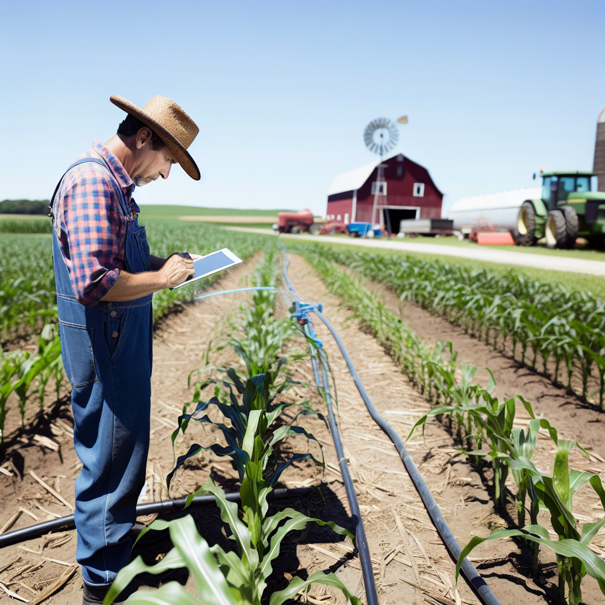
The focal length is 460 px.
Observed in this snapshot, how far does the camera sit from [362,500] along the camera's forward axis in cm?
245

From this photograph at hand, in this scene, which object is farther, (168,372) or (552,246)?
(552,246)

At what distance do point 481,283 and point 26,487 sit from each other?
5791mm

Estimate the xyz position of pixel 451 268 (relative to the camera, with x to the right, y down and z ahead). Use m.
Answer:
(2.58, -0.59, 8.01)

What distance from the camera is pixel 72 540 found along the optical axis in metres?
2.11

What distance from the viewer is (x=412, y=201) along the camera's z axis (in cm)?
3381

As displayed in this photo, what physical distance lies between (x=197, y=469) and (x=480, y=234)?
67.7ft

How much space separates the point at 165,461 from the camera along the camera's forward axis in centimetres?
278

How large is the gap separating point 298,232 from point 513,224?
2026cm

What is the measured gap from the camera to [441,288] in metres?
6.22

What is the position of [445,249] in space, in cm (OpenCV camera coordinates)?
(548, -204, 1764)

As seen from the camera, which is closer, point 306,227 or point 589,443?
point 589,443

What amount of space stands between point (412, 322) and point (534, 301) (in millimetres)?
1538

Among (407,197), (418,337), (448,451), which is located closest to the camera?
(448,451)

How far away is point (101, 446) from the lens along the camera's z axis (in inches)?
65.3

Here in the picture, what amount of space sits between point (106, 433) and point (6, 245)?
18.3 meters

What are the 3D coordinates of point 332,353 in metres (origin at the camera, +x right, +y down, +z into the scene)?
(0.34, 0.56, 5.11)

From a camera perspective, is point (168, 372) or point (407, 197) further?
point (407, 197)

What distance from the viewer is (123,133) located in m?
1.65

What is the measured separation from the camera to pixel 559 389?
153 inches

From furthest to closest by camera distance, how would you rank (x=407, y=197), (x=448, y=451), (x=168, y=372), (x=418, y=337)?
(x=407, y=197), (x=418, y=337), (x=168, y=372), (x=448, y=451)

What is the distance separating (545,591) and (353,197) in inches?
1315

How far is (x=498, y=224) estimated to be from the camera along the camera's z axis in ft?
71.4
